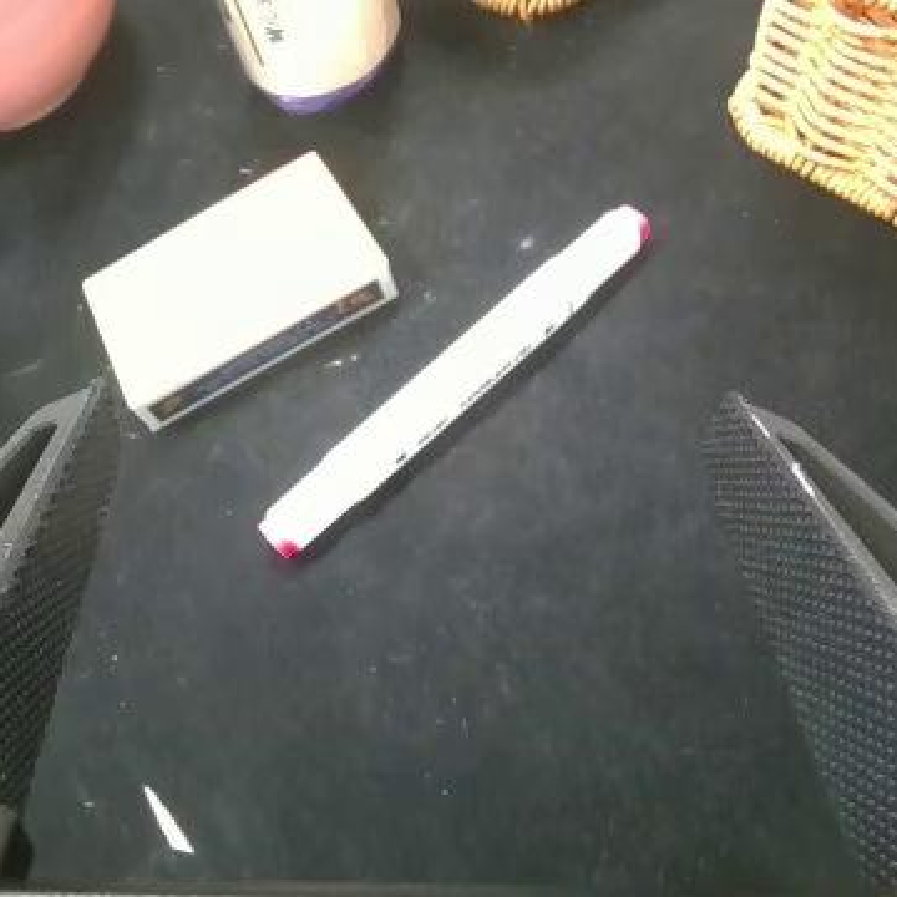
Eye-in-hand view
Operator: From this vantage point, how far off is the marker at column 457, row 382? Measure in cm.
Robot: 23.9 centimetres
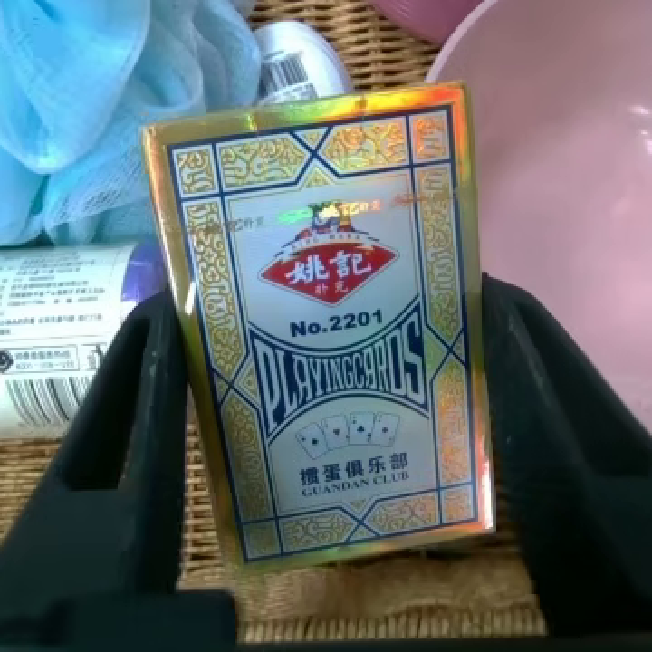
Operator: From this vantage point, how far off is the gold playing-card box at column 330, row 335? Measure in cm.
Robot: 11.0 centimetres
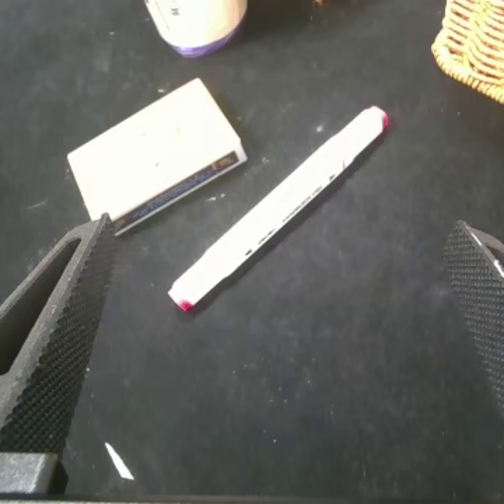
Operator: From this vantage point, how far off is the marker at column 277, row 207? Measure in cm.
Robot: 23.7 centimetres
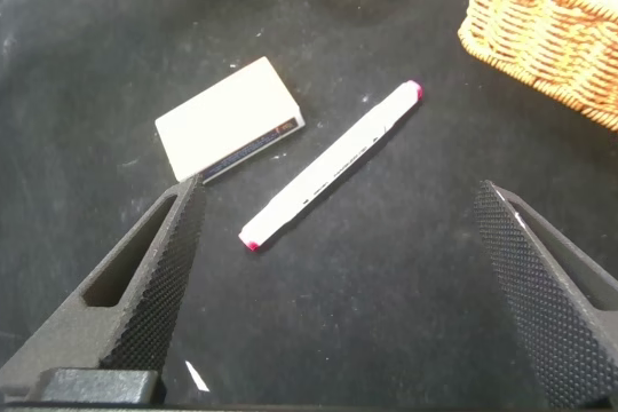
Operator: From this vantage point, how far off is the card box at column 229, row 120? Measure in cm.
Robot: 25.9 centimetres
